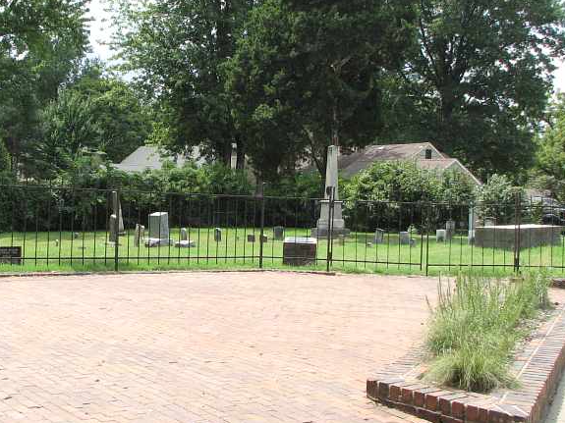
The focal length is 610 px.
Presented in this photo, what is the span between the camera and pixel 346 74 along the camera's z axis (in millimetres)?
31633

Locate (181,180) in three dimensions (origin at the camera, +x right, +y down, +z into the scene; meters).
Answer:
(-5.91, -1.84, 35.55)

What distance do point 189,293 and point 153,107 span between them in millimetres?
31876

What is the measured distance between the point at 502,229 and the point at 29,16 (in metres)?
23.3

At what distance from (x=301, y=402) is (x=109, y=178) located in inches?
1110

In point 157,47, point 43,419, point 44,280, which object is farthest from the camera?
point 157,47

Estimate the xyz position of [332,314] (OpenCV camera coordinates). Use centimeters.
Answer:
(72, 148, 872)

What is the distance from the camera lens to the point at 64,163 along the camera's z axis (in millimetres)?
32591

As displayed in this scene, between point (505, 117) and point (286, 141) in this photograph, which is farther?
point (505, 117)

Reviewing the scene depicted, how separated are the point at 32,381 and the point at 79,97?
35.8 meters

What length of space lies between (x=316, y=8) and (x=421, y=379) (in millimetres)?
26770

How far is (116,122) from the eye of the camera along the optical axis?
2412 inches

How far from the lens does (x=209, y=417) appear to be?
4.34m

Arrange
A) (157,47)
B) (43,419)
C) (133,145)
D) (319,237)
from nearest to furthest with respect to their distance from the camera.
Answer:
(43,419) < (319,237) < (157,47) < (133,145)

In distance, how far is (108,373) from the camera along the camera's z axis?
5375 mm

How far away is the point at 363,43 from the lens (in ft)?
93.9

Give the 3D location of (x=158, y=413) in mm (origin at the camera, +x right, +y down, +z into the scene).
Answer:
(-892, 1459, 4389)

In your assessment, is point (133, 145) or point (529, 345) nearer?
point (529, 345)

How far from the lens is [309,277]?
1311 cm

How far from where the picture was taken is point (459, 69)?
1989 inches

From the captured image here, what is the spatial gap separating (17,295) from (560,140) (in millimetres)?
52148

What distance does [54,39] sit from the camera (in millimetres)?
32561

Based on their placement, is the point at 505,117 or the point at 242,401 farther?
the point at 505,117
